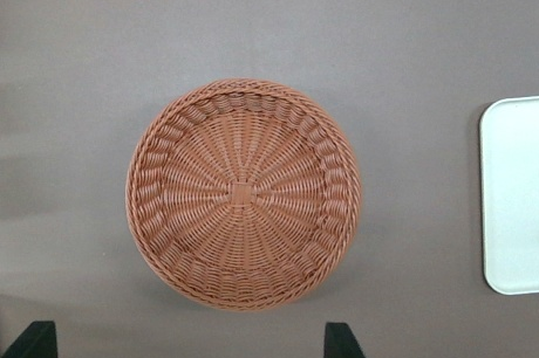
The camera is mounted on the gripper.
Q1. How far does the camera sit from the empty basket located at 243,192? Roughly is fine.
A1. It's about 608 mm away.

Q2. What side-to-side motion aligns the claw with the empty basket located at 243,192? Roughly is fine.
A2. Estimate: 35 mm to the right.

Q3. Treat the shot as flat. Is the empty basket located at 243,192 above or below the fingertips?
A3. The empty basket located at 243,192 appears above the fingertips in the shot.

